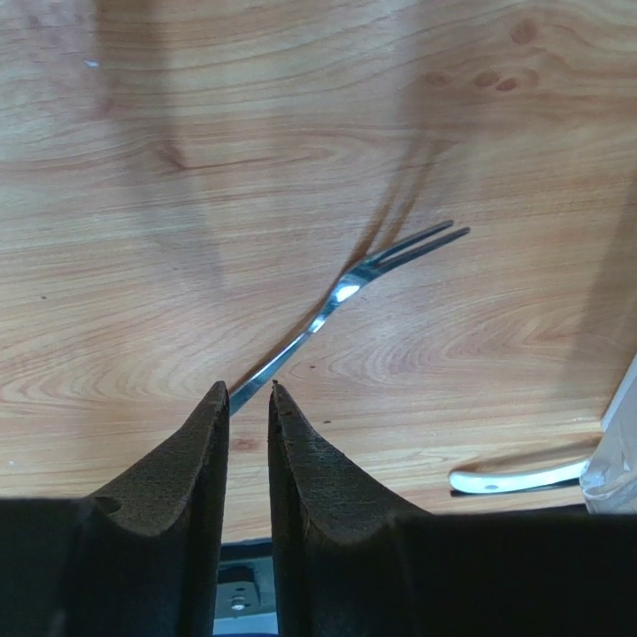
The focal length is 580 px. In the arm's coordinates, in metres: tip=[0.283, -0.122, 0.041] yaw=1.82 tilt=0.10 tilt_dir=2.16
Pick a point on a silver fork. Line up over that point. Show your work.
Silver fork: at (414, 246)
Going straight down, the gripper lands at: (238, 300)
Error right in the picture ≈ 0.050 m
Error up in the picture ≈ 0.017 m
Picture right, in the arm's axes = (cos(yaw), sin(yaw)) = (cos(1.82), sin(1.82)) = (-0.247, 0.969)
Picture up, in the arm's axes = (-sin(yaw), cos(yaw)) = (-0.969, -0.247)
Move = error right × picture right + error up × picture up = 0.050 × (-0.247, 0.969) + 0.017 × (-0.969, -0.247) = (-0.029, 0.044) m
New position = tip + move = (0.283, -0.122) + (-0.029, 0.044) = (0.254, -0.078) m
Distance to move = √((-0.029)² + 0.044²) = 0.053 m
Lined up before moving (within 0.02 m)? 0.053 ≥ 0.02, so no
